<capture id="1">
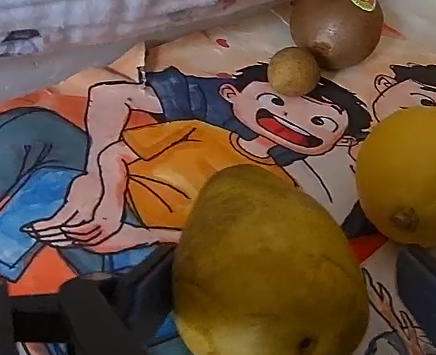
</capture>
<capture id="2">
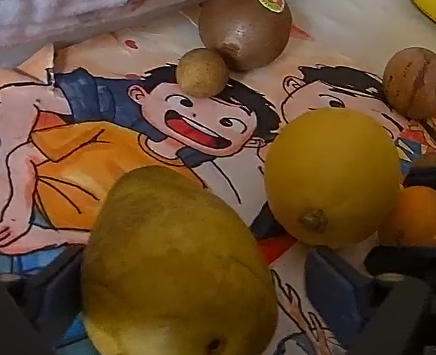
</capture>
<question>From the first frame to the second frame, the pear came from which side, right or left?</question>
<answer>right</answer>
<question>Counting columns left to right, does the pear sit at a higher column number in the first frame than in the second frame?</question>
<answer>yes</answer>
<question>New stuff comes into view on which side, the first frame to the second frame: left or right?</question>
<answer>right</answer>
